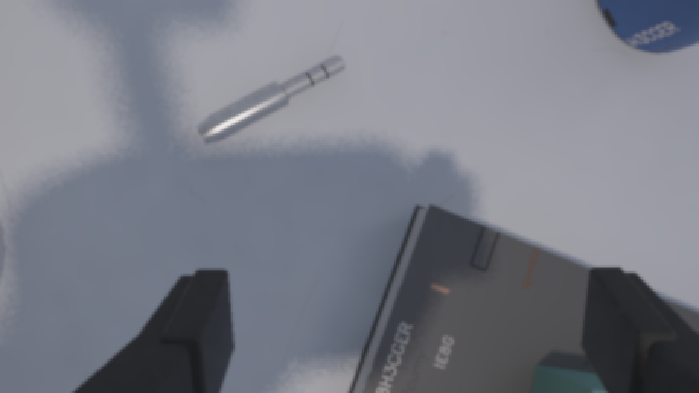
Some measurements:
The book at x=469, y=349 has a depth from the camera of 11.6 inches.
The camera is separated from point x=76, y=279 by 11.1 inches.
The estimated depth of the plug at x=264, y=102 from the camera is 11.3 inches.
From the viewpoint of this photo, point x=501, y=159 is 12.7 inches away.
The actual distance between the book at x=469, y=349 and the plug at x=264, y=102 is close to 5.3 inches.
